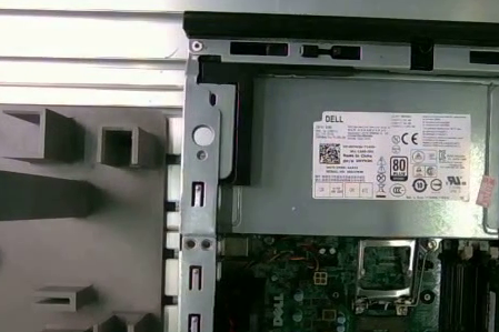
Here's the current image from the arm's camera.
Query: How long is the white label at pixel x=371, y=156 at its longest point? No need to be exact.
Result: 8 cm
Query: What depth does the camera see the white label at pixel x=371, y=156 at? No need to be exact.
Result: 21 cm
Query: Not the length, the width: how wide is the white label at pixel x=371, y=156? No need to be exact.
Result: 4 cm
